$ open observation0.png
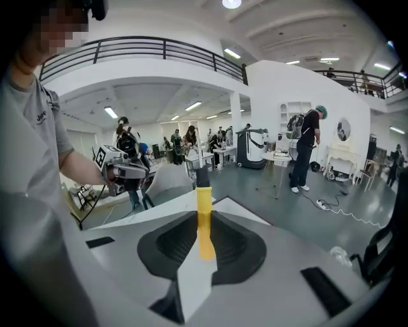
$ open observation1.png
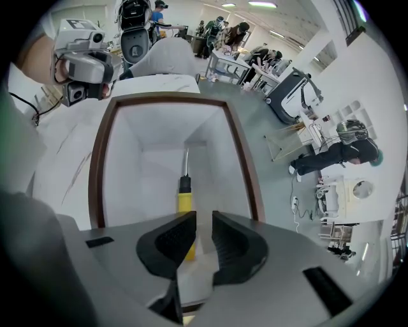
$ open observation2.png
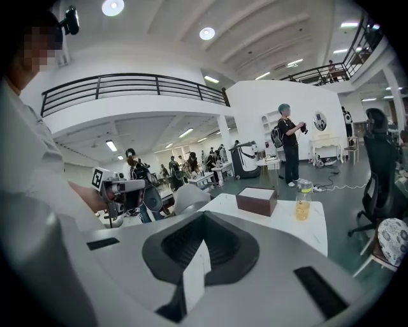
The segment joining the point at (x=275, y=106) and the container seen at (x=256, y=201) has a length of 361 cm.
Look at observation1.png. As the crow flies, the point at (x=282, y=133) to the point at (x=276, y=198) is 129 cm.
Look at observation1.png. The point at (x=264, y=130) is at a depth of 141 cm.
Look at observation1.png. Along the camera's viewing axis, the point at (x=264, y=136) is 136 cm out.
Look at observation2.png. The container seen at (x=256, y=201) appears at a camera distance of 42 cm.
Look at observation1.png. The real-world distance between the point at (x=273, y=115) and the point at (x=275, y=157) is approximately 111 cm.
